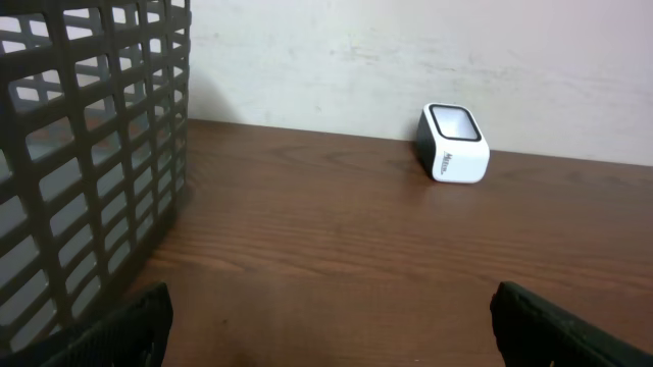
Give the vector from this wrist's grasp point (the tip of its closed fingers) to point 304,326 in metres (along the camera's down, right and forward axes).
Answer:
(0.085, -0.019, 0.178)

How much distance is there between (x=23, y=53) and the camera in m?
0.134

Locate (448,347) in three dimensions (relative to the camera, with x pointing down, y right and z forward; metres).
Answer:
(0.136, 0.100, 0.275)

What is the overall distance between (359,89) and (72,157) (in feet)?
1.529

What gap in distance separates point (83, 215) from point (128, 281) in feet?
0.357

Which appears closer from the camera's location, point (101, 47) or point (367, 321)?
point (101, 47)

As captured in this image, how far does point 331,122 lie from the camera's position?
60.4 centimetres

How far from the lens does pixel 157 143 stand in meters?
0.274

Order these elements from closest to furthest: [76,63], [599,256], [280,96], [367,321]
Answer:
[76,63] → [367,321] → [599,256] → [280,96]

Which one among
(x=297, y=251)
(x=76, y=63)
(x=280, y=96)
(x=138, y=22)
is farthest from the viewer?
(x=280, y=96)

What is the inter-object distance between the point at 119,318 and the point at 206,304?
0.730 ft

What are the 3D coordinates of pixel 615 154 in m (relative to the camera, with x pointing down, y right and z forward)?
(-0.060, 0.585, 0.668)

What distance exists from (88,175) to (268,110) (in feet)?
1.373

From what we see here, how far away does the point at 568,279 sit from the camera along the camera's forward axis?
36.3 centimetres

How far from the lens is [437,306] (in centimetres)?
31.0

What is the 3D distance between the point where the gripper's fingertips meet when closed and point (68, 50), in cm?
16.8

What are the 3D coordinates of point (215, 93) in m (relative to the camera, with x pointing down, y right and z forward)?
(-0.155, -0.193, 0.564)

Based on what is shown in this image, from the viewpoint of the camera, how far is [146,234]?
0.287 m

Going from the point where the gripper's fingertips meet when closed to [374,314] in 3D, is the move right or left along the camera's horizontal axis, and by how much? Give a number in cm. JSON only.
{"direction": "right", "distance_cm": 4.2}

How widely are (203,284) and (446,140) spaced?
37.6cm

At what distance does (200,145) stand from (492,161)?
1.668ft

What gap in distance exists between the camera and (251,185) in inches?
17.28

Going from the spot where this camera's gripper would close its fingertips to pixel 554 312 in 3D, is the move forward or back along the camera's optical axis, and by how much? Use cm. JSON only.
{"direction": "back", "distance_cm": 2.2}

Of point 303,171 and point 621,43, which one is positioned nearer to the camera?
point 303,171

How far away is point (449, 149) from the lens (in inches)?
18.89

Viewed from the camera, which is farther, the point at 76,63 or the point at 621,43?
the point at 621,43

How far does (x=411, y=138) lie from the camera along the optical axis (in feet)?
2.063
